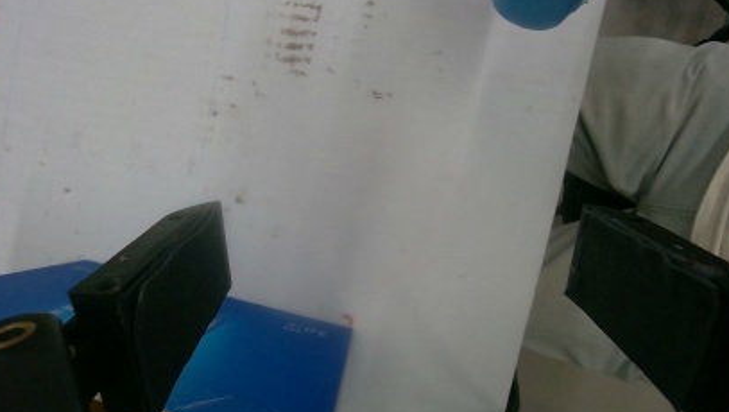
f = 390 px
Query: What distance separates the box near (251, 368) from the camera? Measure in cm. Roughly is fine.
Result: Roughly 23 centimetres.
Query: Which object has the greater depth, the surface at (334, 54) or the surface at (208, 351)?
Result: My answer is the surface at (334, 54).
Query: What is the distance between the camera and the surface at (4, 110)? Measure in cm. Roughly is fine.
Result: Roughly 33 centimetres.
